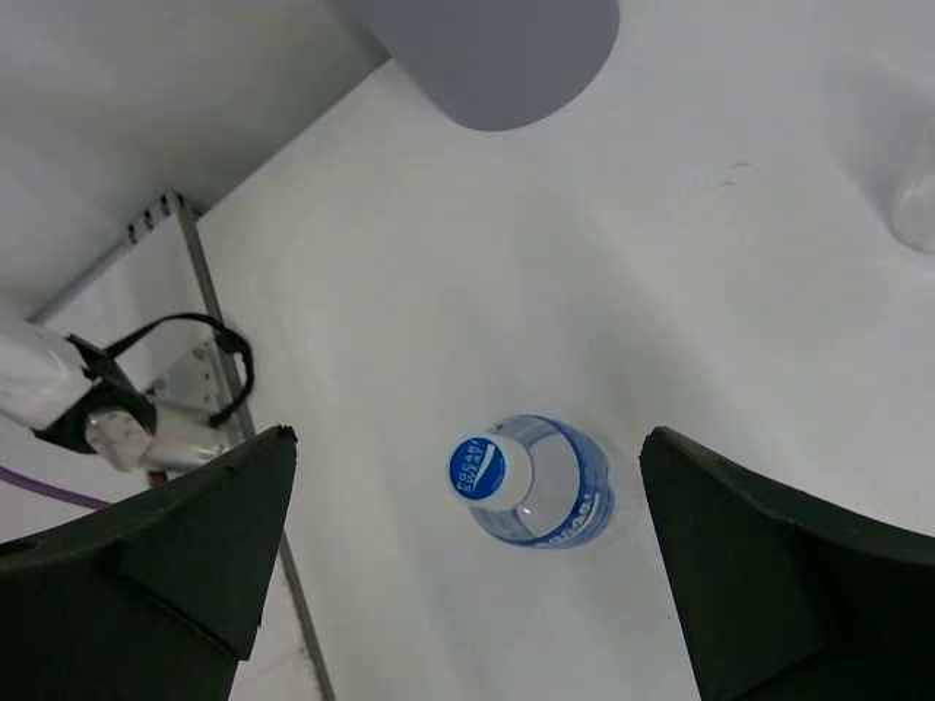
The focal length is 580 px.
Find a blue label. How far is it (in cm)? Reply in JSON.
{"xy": [478, 466], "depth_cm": 22.7}
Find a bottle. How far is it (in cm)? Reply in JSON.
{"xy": [531, 478], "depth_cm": 23.7}
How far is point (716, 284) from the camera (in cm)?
41.2
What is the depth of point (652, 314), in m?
0.425
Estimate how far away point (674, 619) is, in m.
0.365
